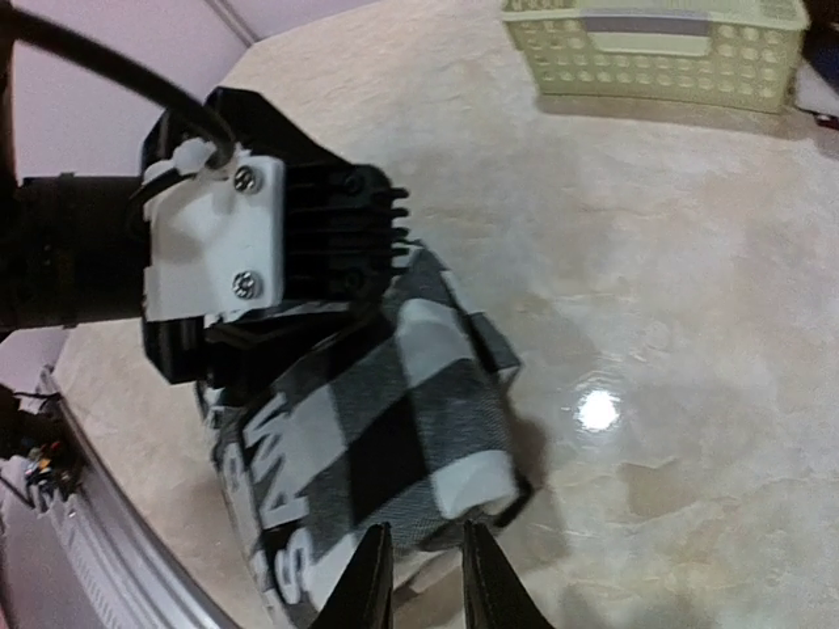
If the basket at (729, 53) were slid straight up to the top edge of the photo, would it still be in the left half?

no

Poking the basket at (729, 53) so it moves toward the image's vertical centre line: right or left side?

right

